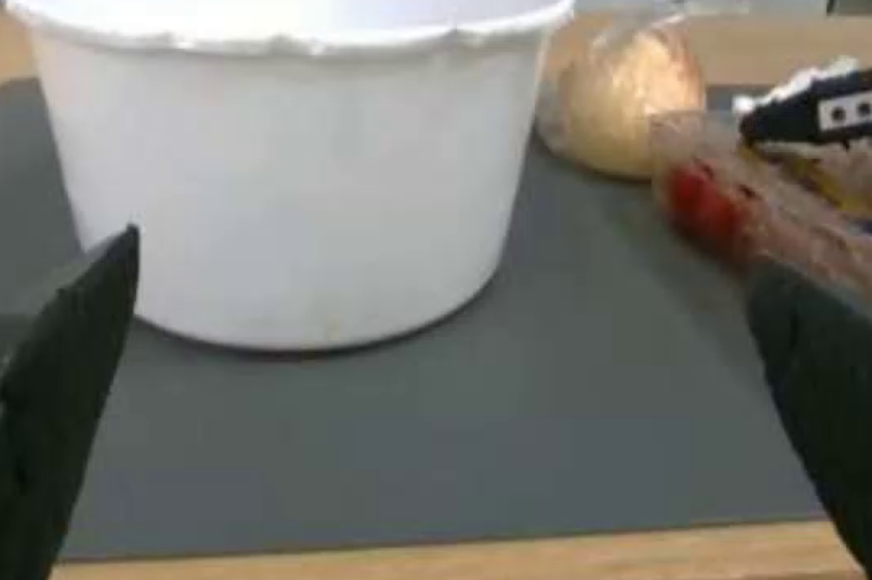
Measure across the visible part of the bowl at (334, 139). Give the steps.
True span: about 17.9 cm
Opposite edges: (54, 139), (527, 139)
Span in pixels = 527 - 54 = 473 px
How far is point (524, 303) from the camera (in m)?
0.335
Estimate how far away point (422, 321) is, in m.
0.306
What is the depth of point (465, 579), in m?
0.215
